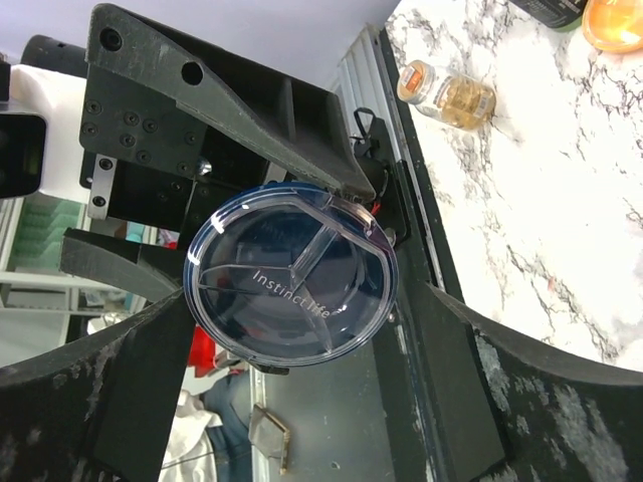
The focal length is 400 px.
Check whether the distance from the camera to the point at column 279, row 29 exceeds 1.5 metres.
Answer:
No.
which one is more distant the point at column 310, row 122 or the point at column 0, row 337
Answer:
The point at column 0, row 337.
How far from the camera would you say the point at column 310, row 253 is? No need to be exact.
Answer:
~0.14 metres.
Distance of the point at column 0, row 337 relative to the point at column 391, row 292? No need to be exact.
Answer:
~2.36 metres.
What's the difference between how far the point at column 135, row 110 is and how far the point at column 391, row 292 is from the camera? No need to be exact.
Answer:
~0.03 metres.
